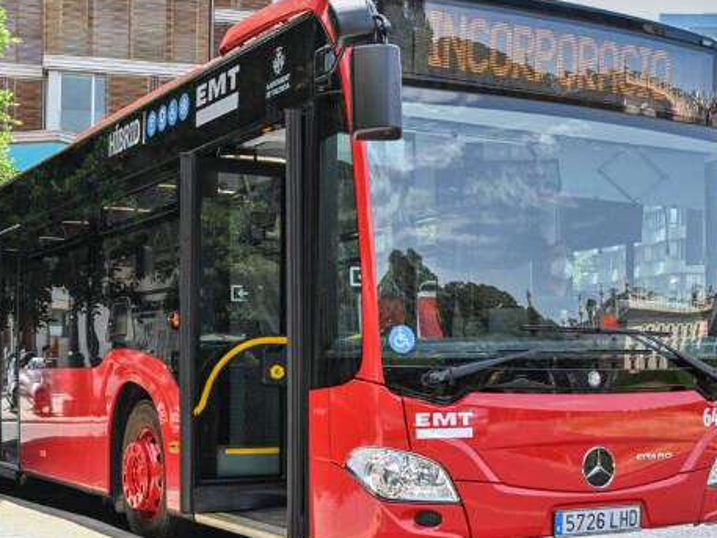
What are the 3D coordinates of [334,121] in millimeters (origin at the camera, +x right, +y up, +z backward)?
(-121, 760, -5992)

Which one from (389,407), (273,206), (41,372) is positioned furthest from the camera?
(41,372)

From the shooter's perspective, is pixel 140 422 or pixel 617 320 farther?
pixel 140 422

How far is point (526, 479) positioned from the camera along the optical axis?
231 inches

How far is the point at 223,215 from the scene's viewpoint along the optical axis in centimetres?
730

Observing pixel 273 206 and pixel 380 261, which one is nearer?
pixel 380 261

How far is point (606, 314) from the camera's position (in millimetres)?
6182

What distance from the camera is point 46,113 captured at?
3736cm

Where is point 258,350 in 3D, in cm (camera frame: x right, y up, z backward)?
(-64, -52, -740)

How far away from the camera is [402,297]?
5754mm

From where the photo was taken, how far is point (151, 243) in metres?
7.97

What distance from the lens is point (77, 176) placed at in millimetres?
9495

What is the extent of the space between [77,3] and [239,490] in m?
32.9

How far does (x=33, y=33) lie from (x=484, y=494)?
3506 centimetres

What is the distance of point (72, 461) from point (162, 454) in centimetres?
204

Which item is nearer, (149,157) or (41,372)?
(149,157)

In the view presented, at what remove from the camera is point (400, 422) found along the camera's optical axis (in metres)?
5.63

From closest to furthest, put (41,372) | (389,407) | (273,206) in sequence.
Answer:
(389,407) < (273,206) < (41,372)

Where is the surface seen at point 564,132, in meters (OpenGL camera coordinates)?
(1.10, 0.73, -6.26)

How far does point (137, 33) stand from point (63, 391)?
30.0m

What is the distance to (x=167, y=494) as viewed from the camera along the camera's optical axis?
7666 mm

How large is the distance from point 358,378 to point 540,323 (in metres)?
0.99

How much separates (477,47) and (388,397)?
1.93 meters
